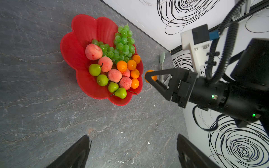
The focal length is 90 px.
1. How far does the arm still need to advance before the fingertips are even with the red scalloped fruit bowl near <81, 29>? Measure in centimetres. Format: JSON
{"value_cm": 21}
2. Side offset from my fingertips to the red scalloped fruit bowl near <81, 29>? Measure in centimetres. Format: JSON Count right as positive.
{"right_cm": -13}
